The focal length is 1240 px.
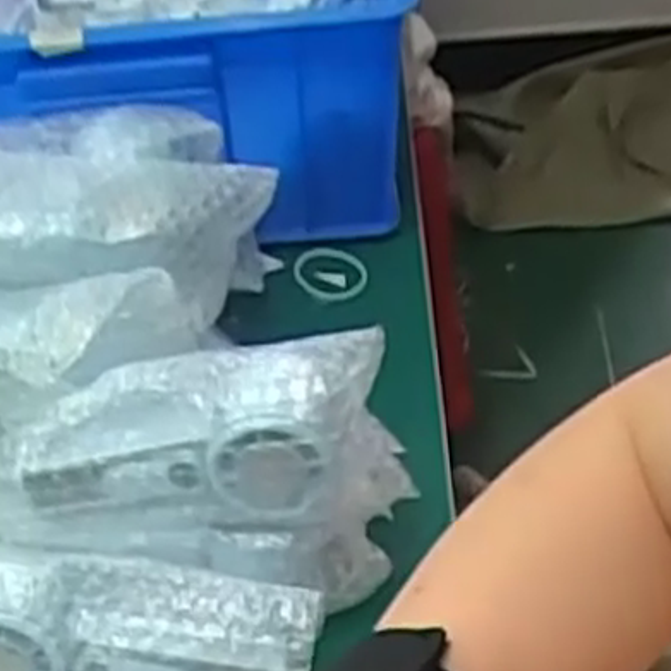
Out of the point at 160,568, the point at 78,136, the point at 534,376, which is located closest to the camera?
the point at 160,568

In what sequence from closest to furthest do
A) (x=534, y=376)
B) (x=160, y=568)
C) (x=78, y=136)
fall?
(x=160, y=568) → (x=78, y=136) → (x=534, y=376)

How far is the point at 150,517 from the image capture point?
565mm

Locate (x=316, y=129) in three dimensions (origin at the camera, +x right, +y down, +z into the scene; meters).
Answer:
(-0.013, -0.123, 0.773)

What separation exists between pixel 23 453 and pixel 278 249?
11.50 inches

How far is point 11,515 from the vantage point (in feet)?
1.871

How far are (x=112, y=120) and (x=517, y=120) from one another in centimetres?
153.8

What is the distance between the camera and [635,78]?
2.283m

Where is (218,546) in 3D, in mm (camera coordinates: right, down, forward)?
(-54, 97, 567)

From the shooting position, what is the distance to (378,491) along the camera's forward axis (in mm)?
572

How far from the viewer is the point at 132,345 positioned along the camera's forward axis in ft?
1.916

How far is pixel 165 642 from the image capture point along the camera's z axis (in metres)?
0.514

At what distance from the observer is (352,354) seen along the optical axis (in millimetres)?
529

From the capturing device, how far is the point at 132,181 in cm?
64.9

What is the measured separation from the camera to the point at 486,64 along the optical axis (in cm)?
239.9

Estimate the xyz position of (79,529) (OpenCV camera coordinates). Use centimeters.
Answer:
(-11.9, 9.0, 56.8)

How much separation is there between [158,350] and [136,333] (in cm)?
1.5

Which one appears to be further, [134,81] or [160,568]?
[134,81]

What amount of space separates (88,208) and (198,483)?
0.162 meters

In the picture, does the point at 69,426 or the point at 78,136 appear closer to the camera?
the point at 69,426

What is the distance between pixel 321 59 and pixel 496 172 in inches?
54.19

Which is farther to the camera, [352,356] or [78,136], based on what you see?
[78,136]

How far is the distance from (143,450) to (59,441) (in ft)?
0.131
